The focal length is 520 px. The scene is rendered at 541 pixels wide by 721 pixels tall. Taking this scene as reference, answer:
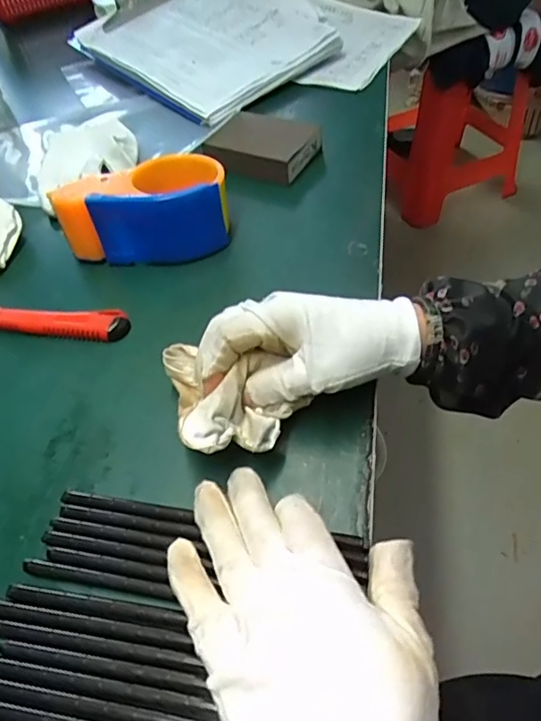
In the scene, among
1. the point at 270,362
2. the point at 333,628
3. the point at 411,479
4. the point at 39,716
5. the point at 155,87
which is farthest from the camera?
the point at 411,479

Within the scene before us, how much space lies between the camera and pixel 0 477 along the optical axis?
12.68 inches

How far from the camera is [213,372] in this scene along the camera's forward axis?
11.64 inches

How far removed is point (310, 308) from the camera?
0.959 feet

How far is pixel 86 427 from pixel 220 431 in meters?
0.106

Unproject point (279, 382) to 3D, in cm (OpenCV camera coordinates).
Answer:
(0.5, 1.2, 29.4)

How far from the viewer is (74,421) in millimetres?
340

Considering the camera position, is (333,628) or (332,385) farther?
(332,385)

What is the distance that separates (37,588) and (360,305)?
23.2 centimetres

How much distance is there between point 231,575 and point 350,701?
0.077 m

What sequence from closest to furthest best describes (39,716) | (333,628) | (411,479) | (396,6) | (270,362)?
(333,628)
(39,716)
(270,362)
(396,6)
(411,479)

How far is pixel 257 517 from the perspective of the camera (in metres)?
0.260

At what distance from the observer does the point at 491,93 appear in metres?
2.055

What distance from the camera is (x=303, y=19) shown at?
692mm

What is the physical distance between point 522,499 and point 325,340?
867 mm

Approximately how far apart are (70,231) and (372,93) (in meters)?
0.393

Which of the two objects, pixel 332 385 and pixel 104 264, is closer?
pixel 332 385

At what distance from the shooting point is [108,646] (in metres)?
0.248

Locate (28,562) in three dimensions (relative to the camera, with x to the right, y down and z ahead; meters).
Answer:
(-0.130, 0.109, 0.280)

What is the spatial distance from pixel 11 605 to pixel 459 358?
272 mm

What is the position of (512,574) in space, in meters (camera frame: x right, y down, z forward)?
(0.462, 0.408, 0.991)

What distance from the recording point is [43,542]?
0.286m

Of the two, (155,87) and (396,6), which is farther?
(396,6)
